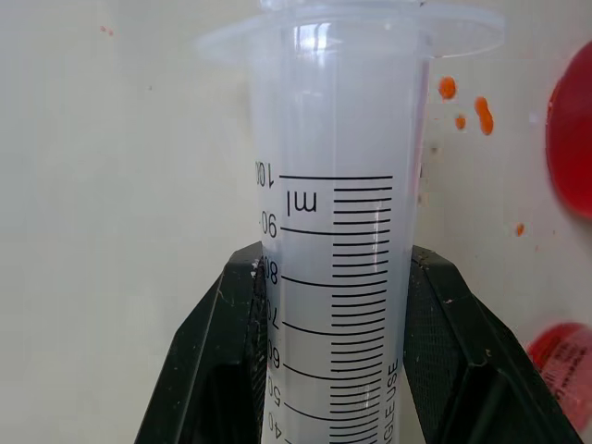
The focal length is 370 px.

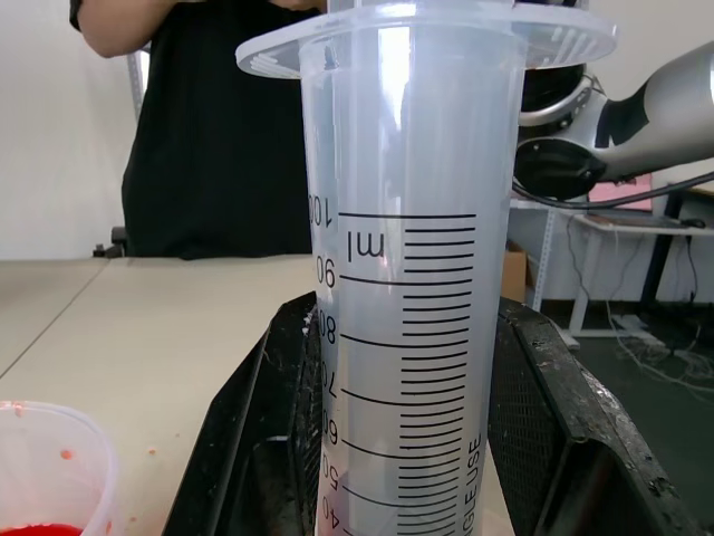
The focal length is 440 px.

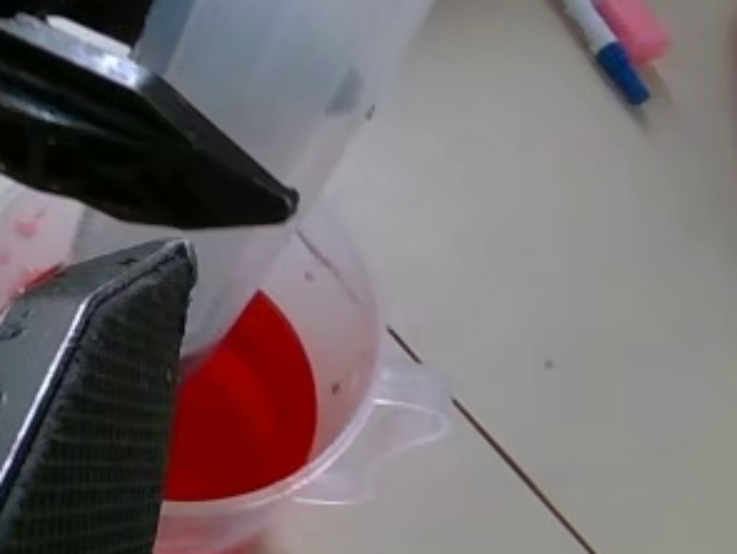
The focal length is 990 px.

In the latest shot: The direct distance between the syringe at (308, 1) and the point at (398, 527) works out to 0.20 m.
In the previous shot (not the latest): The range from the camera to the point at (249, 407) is 0.06 m.
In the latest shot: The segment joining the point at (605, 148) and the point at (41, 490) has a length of 0.39 m.
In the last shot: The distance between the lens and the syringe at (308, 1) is 0.14 m.
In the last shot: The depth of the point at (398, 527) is 0.31 m.
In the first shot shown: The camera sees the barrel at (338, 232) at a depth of 0.07 m.
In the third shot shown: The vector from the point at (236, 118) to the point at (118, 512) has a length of 0.09 m.
